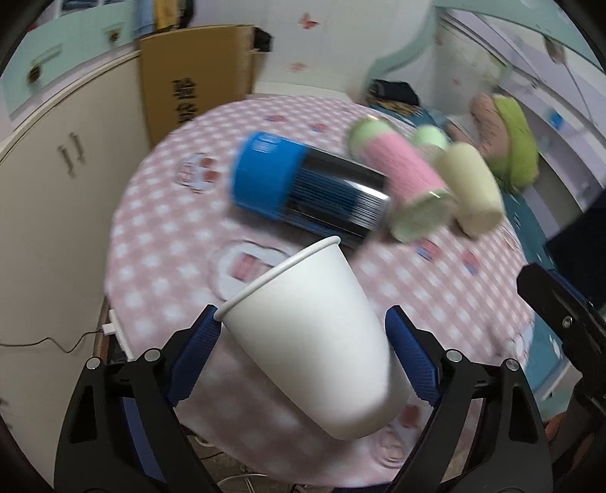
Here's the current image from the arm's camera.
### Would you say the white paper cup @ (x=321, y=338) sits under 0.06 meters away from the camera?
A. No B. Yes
A

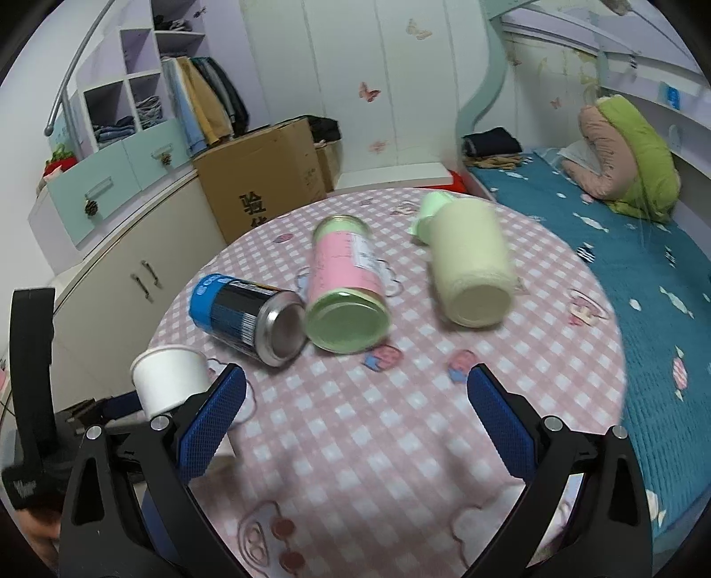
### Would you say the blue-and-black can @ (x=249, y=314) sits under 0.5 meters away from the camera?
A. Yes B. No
A

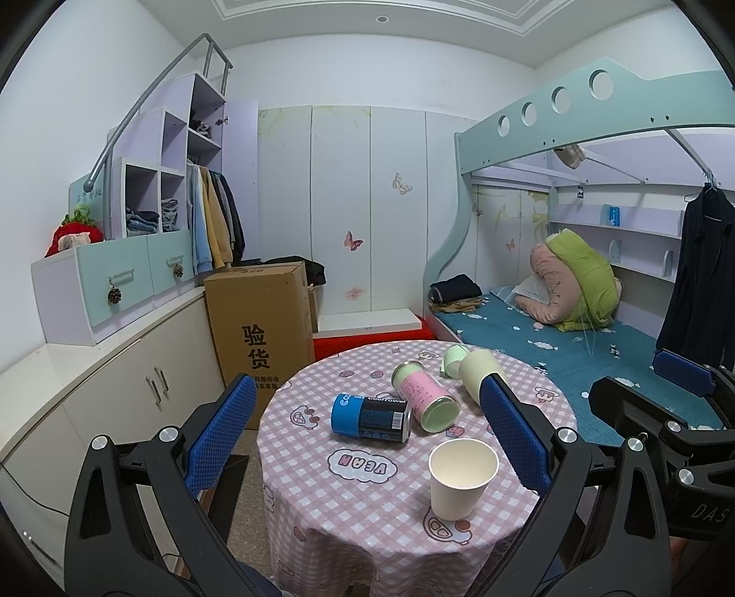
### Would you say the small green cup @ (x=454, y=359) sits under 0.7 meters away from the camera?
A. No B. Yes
B

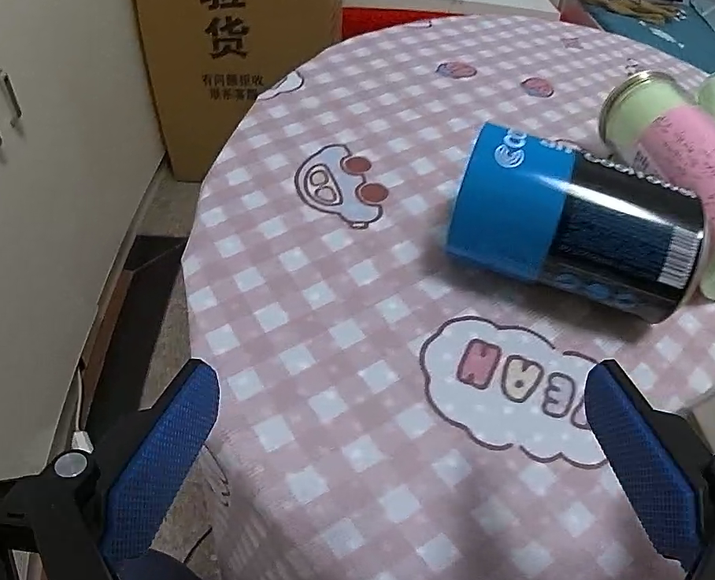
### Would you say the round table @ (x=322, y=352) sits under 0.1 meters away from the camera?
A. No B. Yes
A

